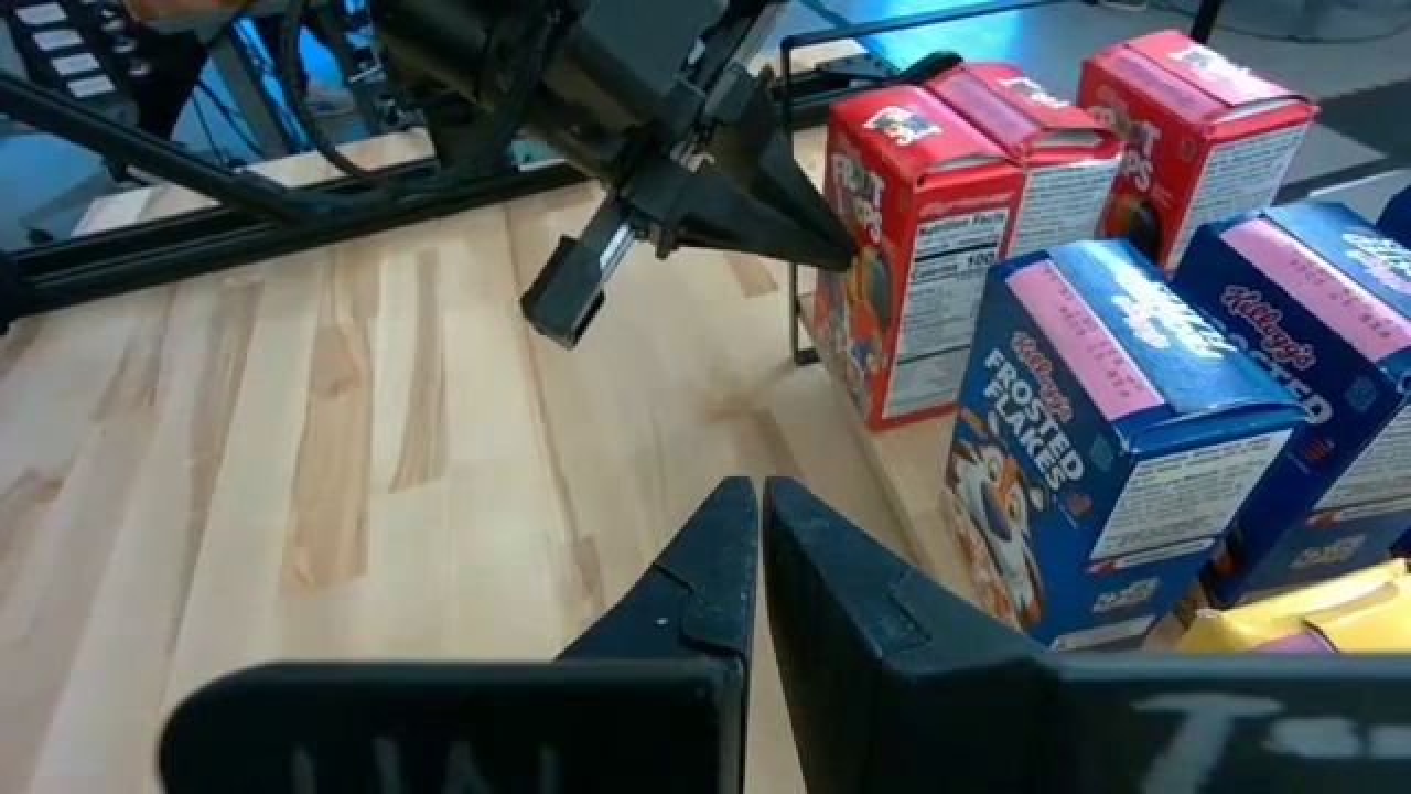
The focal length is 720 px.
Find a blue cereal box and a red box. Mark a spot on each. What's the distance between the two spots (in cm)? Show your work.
Blue cereal box: at (1125, 422), depth: about 15.8 cm
Red box: at (922, 186), depth: about 23.8 cm
Gap across the image: about 7.8 cm
Depth gap = 23.8 - 15.8 = 8.0 cm
Distance = sqrt(gap across the image^2 + depth gap^2) = sqrt(7.8^2 + 8.0^2) = 11.2 cm
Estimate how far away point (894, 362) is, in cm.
29.0
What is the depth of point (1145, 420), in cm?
15.7
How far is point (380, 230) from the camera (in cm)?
57.4
